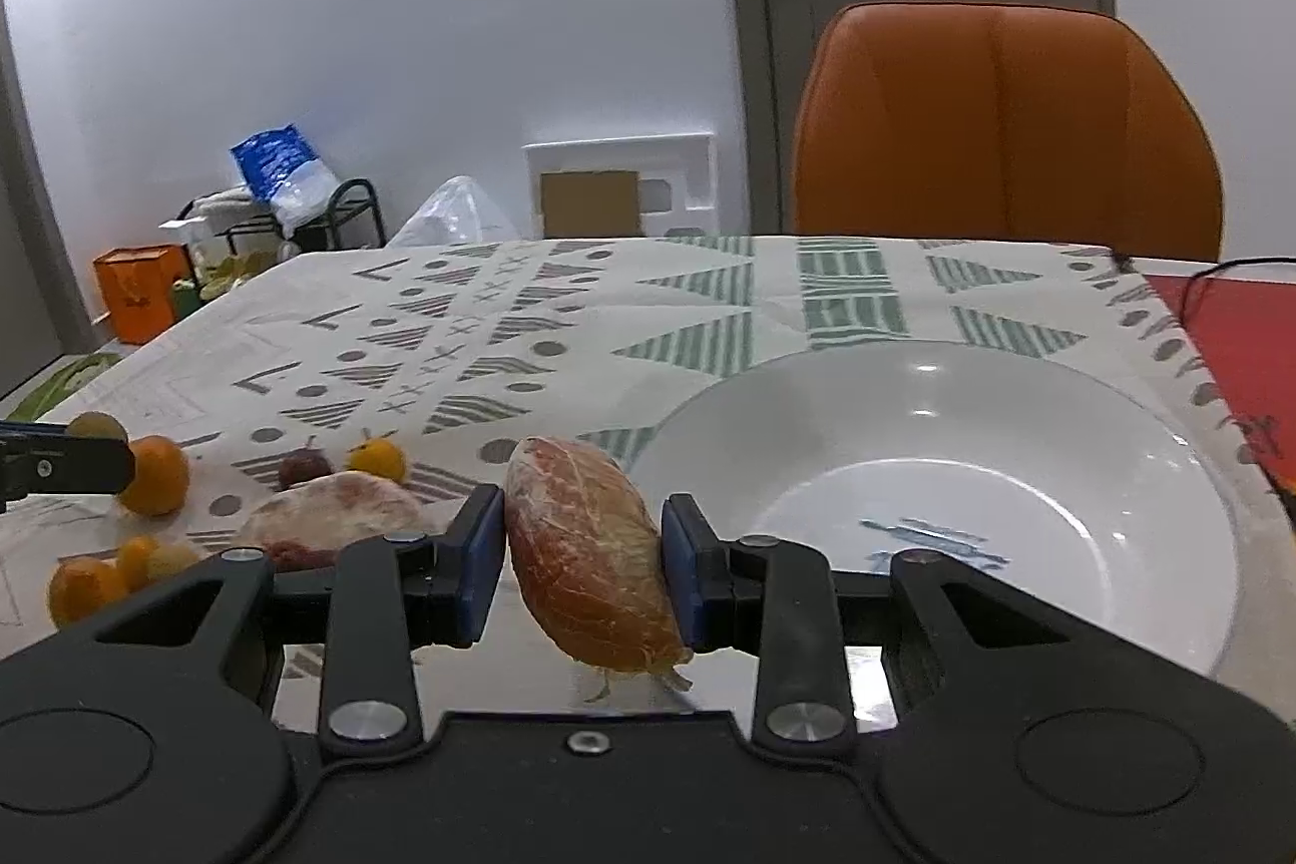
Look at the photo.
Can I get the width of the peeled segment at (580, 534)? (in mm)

24 mm

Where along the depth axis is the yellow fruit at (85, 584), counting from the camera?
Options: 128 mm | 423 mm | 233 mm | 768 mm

233 mm

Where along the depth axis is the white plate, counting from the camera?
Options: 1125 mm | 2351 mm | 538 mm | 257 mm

257 mm

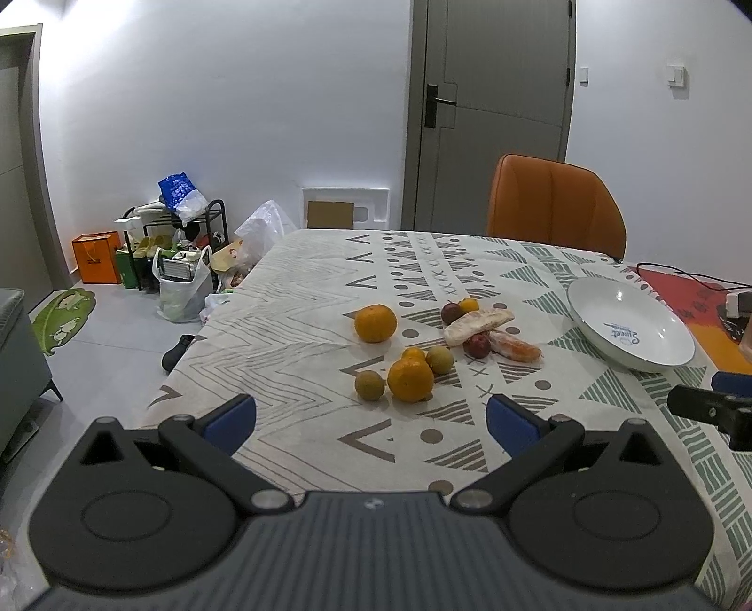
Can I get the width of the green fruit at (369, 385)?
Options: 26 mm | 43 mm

26 mm

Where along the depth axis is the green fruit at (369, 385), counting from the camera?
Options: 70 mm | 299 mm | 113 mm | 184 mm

299 mm

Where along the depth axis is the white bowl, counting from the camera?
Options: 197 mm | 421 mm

421 mm

